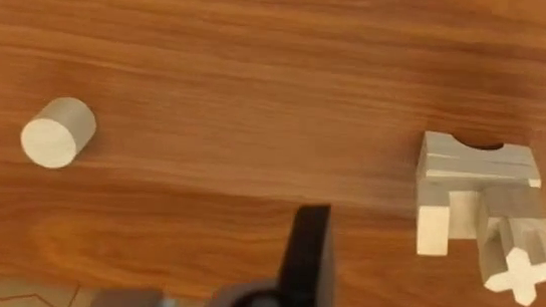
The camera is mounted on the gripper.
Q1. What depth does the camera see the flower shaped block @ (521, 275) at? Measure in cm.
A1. about 30.7 cm

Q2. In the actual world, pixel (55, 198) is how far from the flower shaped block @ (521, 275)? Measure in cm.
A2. about 28.0 cm

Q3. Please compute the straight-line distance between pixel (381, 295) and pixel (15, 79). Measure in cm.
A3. about 24.2 cm

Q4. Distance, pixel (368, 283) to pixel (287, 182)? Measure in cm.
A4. about 8.5 cm

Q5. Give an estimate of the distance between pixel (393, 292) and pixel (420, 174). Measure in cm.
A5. about 10.7 cm

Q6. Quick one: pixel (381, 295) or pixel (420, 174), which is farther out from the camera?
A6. pixel (381, 295)

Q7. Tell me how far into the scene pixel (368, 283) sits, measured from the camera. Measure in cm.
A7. about 45.6 cm

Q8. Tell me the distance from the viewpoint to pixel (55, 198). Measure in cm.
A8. about 46.3 cm

